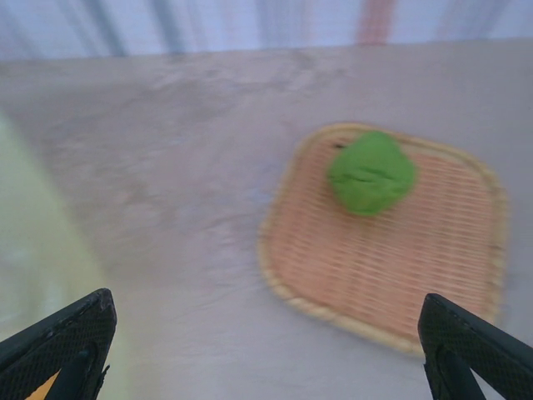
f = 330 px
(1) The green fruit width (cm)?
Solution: about 6.5 centimetres
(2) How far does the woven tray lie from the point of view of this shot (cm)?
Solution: about 28.3 centimetres
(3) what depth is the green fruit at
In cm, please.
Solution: about 26.5 centimetres
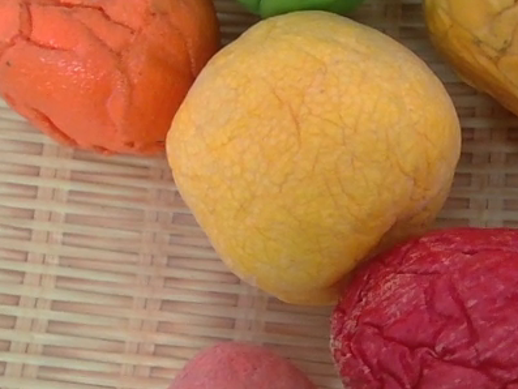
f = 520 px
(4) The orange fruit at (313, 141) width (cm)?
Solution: about 5.4 centimetres
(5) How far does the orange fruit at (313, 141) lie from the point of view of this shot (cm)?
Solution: about 9.1 centimetres
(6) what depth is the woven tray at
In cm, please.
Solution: about 15.2 centimetres
